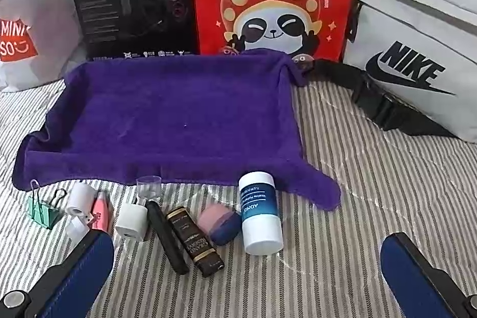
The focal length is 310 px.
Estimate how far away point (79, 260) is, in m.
0.082
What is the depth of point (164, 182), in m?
0.338
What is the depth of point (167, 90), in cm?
45.2
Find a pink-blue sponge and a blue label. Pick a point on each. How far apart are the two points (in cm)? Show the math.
Pink-blue sponge: pixel (220, 223), depth ≈ 28.8 cm
Blue label: pixel (259, 208), depth ≈ 28.1 cm
Gap across the image ≈ 4.0 cm
Depth gap = 28.8 − 28.1 = 0.7 cm
Total distance = √(gap across the image² + depth gap²) = √(4.0² + 0.7²) = 4.1 cm
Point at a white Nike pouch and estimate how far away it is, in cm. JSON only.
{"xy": [446, 56], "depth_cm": 34.2}
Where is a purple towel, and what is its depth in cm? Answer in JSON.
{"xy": [175, 123], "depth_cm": 40.2}
